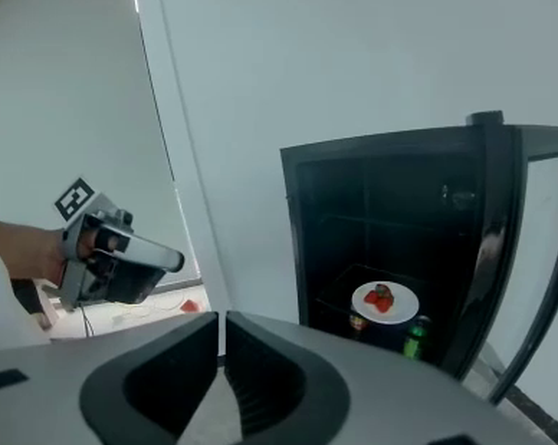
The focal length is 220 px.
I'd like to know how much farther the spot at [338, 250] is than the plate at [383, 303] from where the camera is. The spot at [338, 250] sits 0.125 m further back.
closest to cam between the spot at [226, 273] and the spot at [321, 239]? Looks like the spot at [321, 239].
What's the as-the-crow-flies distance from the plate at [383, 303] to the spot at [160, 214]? Approximately 0.964 m.
